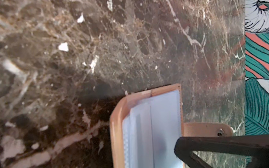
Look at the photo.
### Kindly provide the distance between the tan card holder at (116, 143) and point (251, 36). Answer in centimeters. No need to be exact.
74 cm

### Depth-wise, which is further back, point (128, 70) or point (69, 117)?
Point (128, 70)

### Camera distance of the tan card holder at (116, 143) (centimeters)? No need to be exact.
10 cm

### Quick one: depth of point (251, 36) (centimeters)? No need to be exact.
72 cm

